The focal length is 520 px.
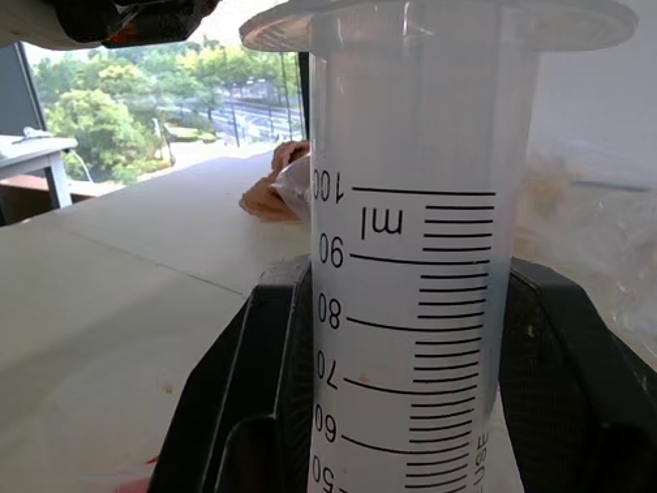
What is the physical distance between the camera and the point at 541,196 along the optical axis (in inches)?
18.17

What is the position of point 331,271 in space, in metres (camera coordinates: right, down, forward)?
(0.000, 0.004, 0.082)

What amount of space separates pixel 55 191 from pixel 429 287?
3.988 feet

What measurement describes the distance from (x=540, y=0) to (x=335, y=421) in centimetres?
7.0

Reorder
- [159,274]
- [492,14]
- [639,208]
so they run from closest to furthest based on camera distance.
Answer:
[492,14] → [639,208] → [159,274]

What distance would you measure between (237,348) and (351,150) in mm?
33

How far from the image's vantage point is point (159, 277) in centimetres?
48.9

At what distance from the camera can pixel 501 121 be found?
7.5 cm

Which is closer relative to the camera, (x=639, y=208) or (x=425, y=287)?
(x=425, y=287)

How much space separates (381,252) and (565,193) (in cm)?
43.1

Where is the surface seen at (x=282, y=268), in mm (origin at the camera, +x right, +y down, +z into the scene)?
(-8, 4, 88)

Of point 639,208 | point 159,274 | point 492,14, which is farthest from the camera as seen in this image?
point 159,274

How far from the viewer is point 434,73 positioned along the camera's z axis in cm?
7.2

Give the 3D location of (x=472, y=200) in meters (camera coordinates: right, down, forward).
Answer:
(0.021, -0.007, 0.075)

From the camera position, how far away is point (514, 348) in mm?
81

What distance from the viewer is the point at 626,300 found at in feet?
1.064

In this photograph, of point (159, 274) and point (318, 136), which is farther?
point (159, 274)

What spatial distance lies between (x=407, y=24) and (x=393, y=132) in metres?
0.015

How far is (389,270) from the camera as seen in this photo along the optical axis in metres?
0.077

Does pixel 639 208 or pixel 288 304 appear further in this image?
pixel 639 208

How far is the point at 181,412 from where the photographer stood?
0.062 meters

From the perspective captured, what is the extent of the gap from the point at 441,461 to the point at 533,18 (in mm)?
69

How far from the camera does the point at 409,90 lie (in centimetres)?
7.3
